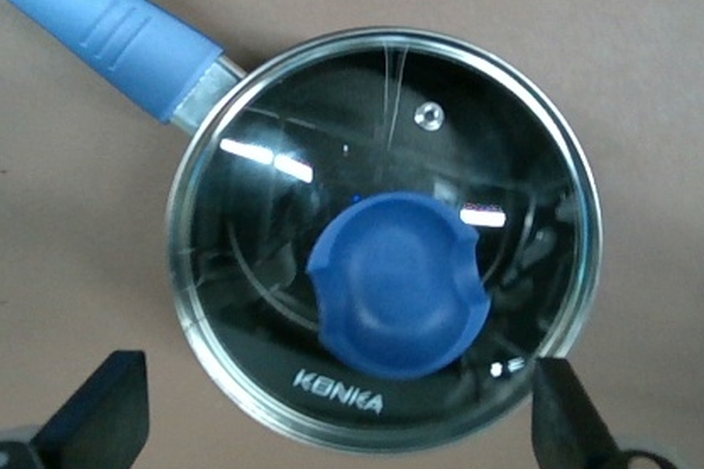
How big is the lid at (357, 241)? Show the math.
Physical size ~ 16.1 cm
Edges: (170, 241), (598, 241)
Size in the image = 598 - 170 = 428 px
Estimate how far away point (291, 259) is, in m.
0.255
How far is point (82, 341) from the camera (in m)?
0.338
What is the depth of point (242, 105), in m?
0.246
